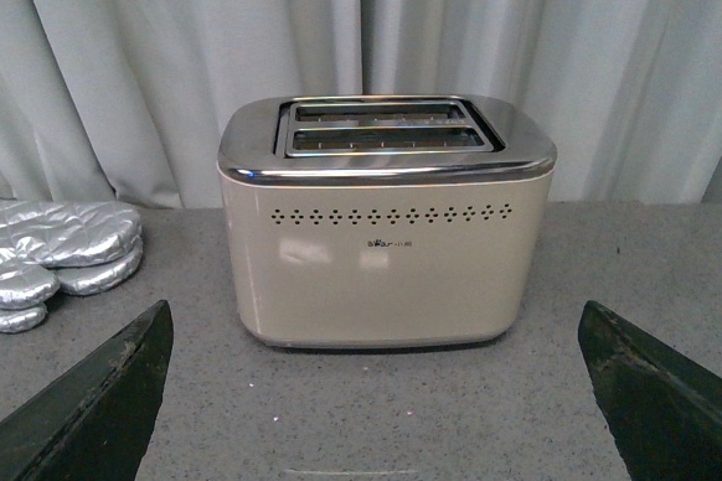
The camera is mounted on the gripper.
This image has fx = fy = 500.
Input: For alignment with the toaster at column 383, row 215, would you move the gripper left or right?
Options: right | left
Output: right
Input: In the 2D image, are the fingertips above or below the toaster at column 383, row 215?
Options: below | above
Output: below
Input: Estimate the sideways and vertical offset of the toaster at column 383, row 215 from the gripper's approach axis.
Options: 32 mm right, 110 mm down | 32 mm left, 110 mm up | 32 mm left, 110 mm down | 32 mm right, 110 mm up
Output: 32 mm right, 110 mm down
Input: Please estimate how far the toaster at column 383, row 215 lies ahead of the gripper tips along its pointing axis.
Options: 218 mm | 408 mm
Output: 218 mm
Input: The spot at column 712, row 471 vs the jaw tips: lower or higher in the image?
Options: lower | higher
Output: lower
